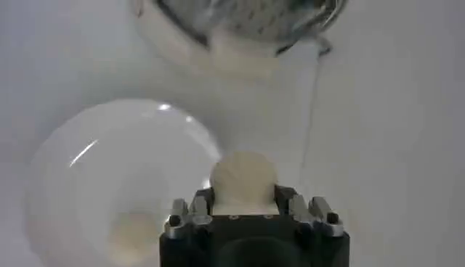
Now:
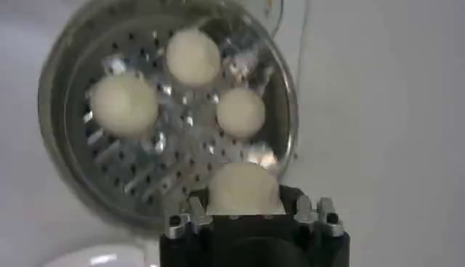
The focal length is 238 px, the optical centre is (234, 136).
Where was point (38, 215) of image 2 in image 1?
[81, 66]
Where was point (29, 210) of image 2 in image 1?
[73, 59]
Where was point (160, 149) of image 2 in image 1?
out of view
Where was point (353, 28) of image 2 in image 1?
out of view
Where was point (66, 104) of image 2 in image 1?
out of view
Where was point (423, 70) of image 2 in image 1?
out of view
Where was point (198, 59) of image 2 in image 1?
out of view
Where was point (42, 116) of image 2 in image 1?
out of view
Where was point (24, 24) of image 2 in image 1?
out of view
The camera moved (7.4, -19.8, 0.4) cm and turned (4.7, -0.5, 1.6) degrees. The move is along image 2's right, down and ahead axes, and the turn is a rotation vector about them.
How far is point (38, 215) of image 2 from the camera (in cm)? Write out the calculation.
Match in image 1: (81, 66)
Lens distortion: small
With the camera's turn undone = (81, 66) rotated by (-4.7, 0.5, -1.6) degrees = (85, 91)
Parallax in y = 91 - 215 = -124 px
Pixels from centre = 91 - 136 = -45 px
Depth = (focal length × move down - pixels from centre × move ahead) / parallax = (238 × (-19.8) - (-45) × 0.4) / (-124) = (-4712.4 - (-18)) / (-124) = -4694.4 / (-124) = 37.9 cm
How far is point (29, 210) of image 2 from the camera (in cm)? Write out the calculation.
Match in image 1: (73, 59)
Lens distortion: small
With the camera's turn undone = (73, 59) rotated by (-4.7, 0.5, -1.6) degrees = (78, 85)
Parallax in y = 85 - 210 = -125 px
Pixels from centre = 85 - 136 = -51 px
Depth = (focal length × move down - pixels from centre × move ahead) / parallax = (238 × (-19.8) - (-51) × 0.4) / (-125) = (-4712.4 - (-20.4)) / (-125) = -4692 / (-125) = 37.5 cm
